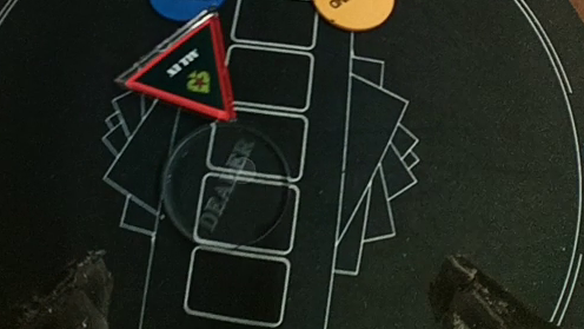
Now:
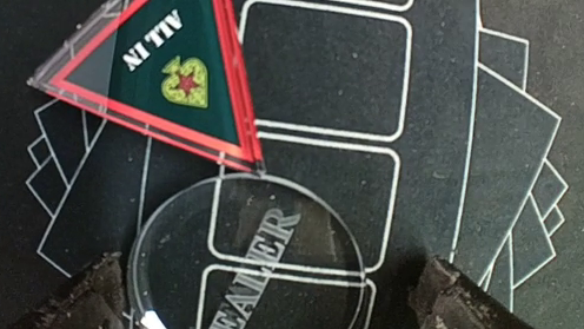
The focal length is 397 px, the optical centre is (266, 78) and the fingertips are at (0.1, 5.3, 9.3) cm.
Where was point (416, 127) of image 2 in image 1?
[316, 105]
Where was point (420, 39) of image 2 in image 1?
[319, 63]
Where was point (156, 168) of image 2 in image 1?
[181, 124]
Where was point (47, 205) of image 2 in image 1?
[116, 149]
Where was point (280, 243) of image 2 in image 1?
[244, 157]
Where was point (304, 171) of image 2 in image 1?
[257, 125]
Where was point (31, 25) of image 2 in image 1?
[112, 56]
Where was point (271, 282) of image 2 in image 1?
[239, 182]
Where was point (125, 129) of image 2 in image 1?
[167, 103]
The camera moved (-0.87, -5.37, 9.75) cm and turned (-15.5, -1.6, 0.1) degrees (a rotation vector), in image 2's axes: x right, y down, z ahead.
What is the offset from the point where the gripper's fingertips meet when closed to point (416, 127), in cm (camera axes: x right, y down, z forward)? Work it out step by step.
Same point in image 1: (316, 105)
Lens distortion: small
With the camera's turn undone = (316, 105) rotated by (15.5, 1.6, -0.1) degrees = (328, -4)
Disparity in y = -4 - 127 = -131 px
Pixels from centre = -4 - 78 = -82 px
Depth = (focal length × move down - pixels from centre × move ahead) / disparity = (397 × (-5.37) - (-82) × 9.75) / (-131) = (-2131.89 - (-799.5)) / (-131) = -1332.39 / (-131) = 10.2 cm
Right of the camera ≈ 4.1 cm
Down from the camera ≈ 1.3 cm
From the fingertips = (right, down, depth) - fingertips = (4.1, 1.3, 10.2) - (0.1, 5.3, 9.3) = (4.0, -4.0, 0.9) cm
If I closed now, would that point be between the fingertips? no
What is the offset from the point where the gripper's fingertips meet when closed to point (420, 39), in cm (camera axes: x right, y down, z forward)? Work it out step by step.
Same point in image 1: (319, 63)
Lens distortion: small
With the camera's turn undone = (319, 63) rotated by (15.5, 1.6, -0.1) degrees = (333, -49)
Disparity in y = -49 - 39 = -88 px
Pixels from centre = -49 - 78 = -127 px
Depth = (focal length × move down - pixels from centre × move ahead) / disparity = (397 × (-5.37) - (-127) × 9.75) / (-88) = (-2131.89 - (-1238.25)) / (-88) = -893.64 / (-88) = 10.2 cm
Right of the camera ≈ 4.2 cm
Down from the camera ≈ -1.0 cm
From the fingertips = (right, down, depth) - fingertips = (4.2, -1.0, 10.2) - (0.1, 5.3, 9.3) = (4.1, -6.3, 0.9) cm
If I closed now, would that point be between the fingertips? no
